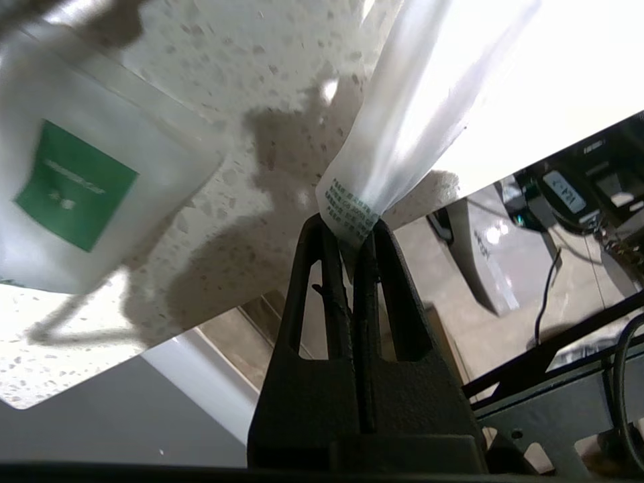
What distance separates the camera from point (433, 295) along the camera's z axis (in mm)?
1311

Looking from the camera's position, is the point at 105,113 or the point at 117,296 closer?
the point at 105,113

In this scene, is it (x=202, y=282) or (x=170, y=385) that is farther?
(x=170, y=385)

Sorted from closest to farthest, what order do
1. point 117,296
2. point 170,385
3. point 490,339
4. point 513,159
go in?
1. point 513,159
2. point 117,296
3. point 170,385
4. point 490,339

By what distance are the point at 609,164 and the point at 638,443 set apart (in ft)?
2.25

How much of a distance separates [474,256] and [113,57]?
894 millimetres

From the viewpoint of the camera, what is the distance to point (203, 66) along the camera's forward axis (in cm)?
13.2

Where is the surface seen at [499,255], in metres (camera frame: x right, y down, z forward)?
(0.376, 0.029, 0.931)

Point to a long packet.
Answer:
(408, 127)

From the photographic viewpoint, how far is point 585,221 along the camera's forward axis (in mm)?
316

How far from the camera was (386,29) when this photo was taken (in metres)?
0.13

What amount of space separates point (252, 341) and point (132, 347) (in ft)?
1.21

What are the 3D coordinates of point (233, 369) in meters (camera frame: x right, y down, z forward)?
(-0.114, 0.167, 0.565)

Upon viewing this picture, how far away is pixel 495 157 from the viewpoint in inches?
5.93

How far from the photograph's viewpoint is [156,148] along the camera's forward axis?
0.437 ft

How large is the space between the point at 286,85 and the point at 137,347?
133 mm

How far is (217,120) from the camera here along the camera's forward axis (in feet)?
0.46

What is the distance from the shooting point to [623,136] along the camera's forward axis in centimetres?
76.7
